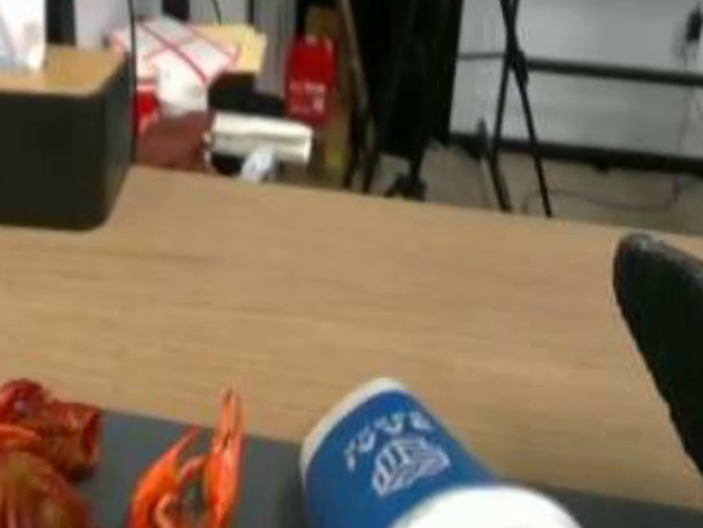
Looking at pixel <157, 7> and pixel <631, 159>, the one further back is pixel <631, 159>.
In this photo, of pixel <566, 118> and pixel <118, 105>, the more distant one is pixel <566, 118>.
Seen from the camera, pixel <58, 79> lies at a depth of 19.7 inches.
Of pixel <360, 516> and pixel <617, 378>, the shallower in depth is pixel <360, 516>.
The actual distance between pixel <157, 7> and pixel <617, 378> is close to 36.6 inches.
